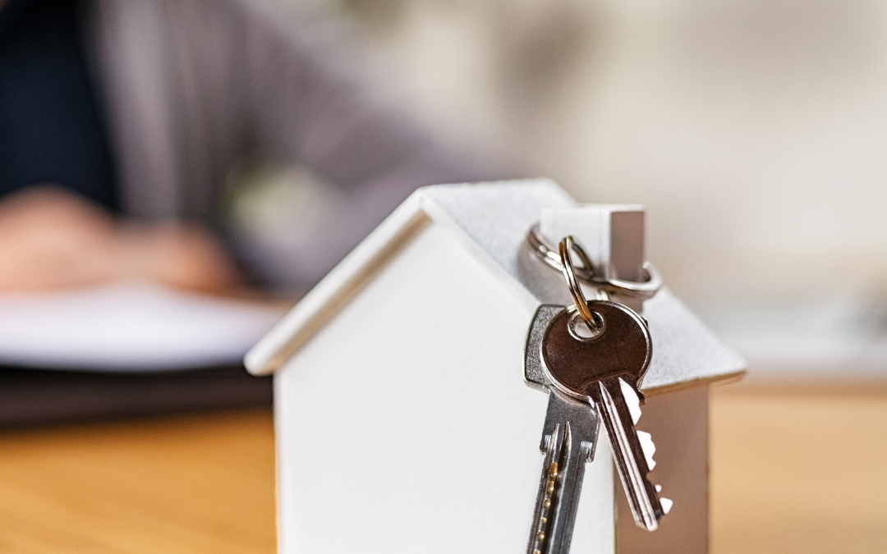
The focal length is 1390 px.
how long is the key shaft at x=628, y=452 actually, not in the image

3.3 cm

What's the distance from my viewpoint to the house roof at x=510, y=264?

31.3 cm

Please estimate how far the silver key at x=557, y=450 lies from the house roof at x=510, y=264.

4.4 cm

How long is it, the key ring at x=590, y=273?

3.1 cm

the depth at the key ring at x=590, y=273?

31.2 cm

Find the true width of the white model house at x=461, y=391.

8.7 cm

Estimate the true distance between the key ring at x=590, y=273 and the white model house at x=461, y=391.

4.0 cm

